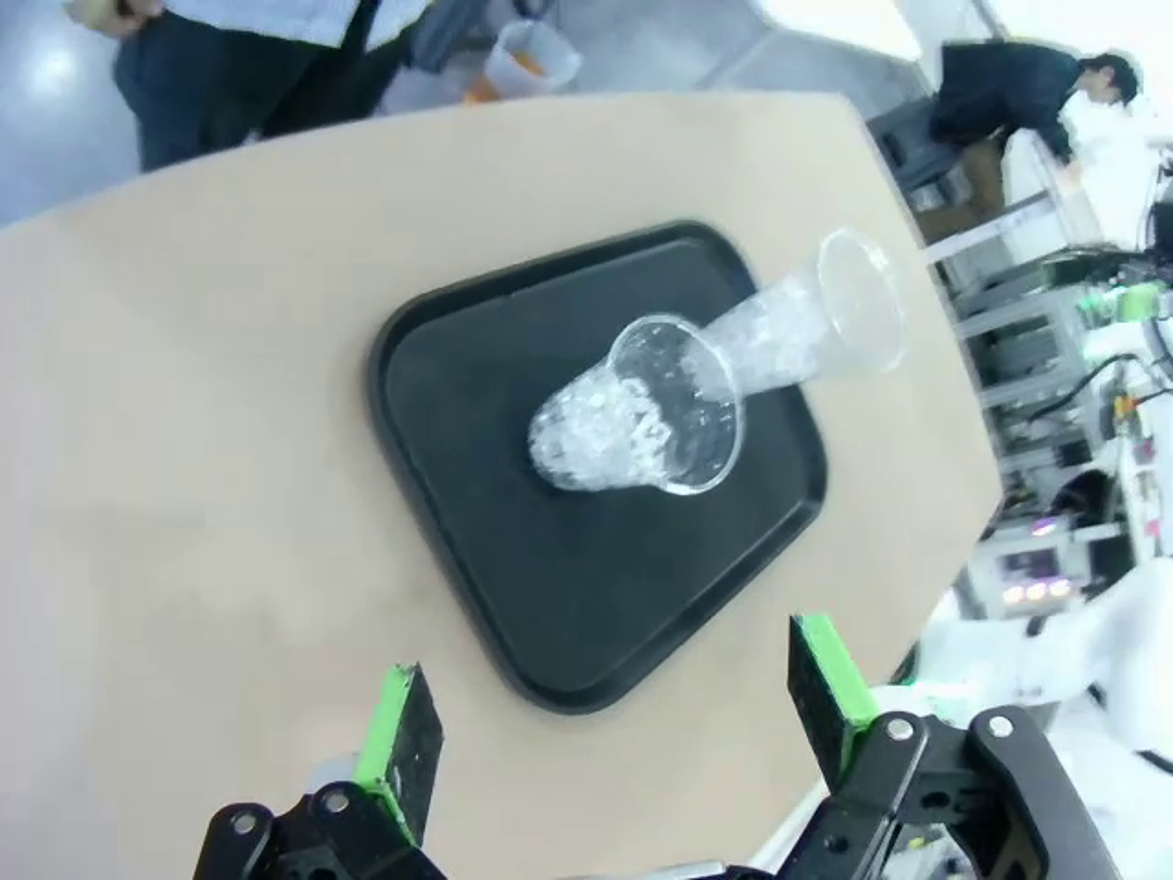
Input: Does the cup measure over 54 mm across?
(A) No
(B) Yes
Output: (B)
Input: quick one: in the image, would the black tray at pixel <583, 587> go down or up to get to the cup?
(A) down
(B) up
Output: (B)
